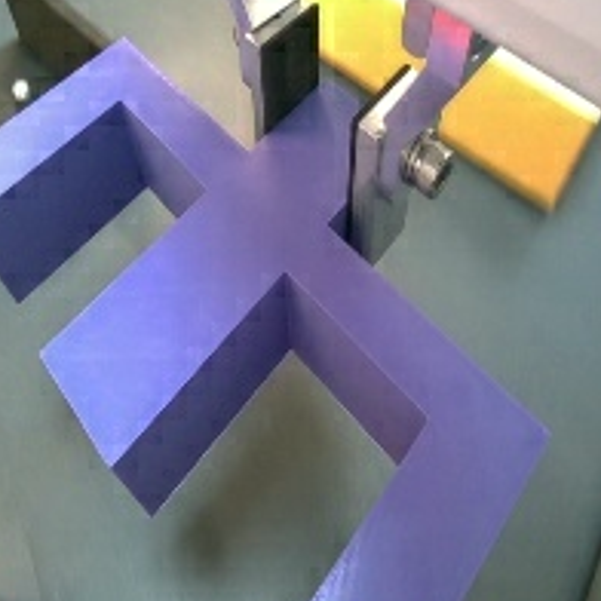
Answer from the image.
From the camera's point of view, how much farther is the spot at pixel (482, 351) than the spot at pixel (136, 326)?
Answer: Estimated 0.113 m.
Please give distance of the spot at pixel (197, 277) from the spot at pixel (482, 351).
Answer: That's roughly 0.159 m.
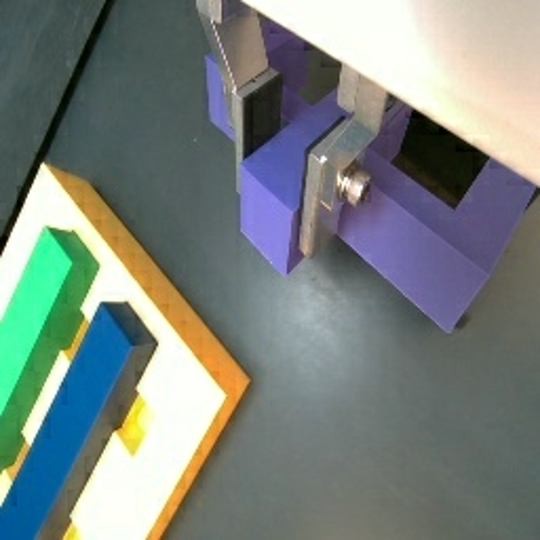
From the camera's point of view, how much farther is the spot at pixel (507, 456) than the spot at pixel (247, 89)?
Answer: Estimated 0.083 m.
Please give distance of the spot at pixel (507, 456) from the spot at pixel (281, 110).
Answer: That's roughly 0.226 m.
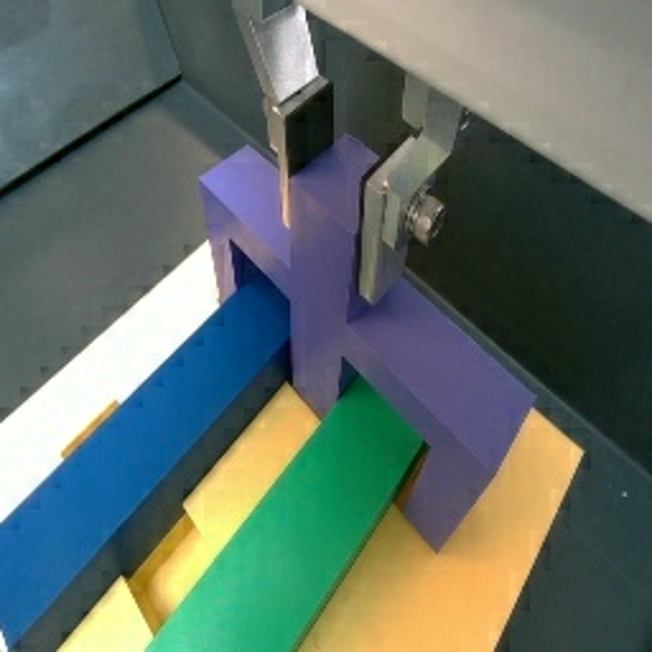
From the camera's point of view, how much farther is the spot at pixel (612, 492) than the spot at pixel (235, 184)?
Answer: Estimated 0.053 m.
Please give distance of the spot at pixel (612, 492) from the spot at pixel (319, 281).
Answer: That's roughly 0.220 m.
